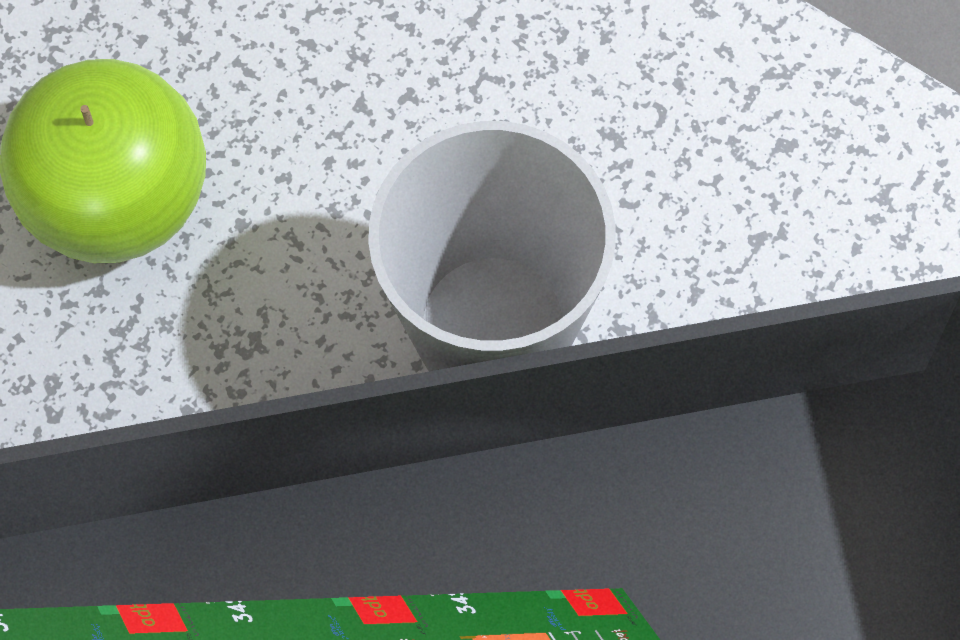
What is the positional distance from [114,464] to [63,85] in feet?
0.41

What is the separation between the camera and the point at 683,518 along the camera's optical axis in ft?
2.66

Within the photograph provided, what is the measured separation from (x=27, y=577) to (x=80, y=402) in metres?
0.06

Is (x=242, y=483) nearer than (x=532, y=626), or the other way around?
(x=532, y=626)

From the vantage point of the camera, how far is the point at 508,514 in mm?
813

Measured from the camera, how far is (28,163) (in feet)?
2.63

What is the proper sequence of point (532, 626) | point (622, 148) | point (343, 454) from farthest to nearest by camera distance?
point (622, 148), point (343, 454), point (532, 626)

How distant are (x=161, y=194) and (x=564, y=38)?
153 millimetres

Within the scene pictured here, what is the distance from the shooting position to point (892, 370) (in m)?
0.82

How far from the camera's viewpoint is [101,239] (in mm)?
806

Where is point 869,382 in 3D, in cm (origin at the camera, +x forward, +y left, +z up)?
(82.7, -12.3, -2.0)

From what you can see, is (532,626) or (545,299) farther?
(545,299)

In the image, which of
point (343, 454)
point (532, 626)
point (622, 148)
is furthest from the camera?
point (622, 148)

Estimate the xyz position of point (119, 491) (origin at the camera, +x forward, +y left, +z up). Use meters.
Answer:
(0.789, 0.109, -0.052)

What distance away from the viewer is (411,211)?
78.9 cm

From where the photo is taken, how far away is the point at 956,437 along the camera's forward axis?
801mm

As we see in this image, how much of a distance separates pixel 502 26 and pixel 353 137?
0.06 meters

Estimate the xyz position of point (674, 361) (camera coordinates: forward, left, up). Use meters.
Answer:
(0.772, -0.057, -0.012)

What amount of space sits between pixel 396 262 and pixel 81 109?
106mm

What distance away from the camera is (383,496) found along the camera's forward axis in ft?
2.67

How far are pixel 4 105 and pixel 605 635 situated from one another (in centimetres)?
28.0

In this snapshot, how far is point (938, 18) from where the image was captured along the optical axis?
170.4 cm
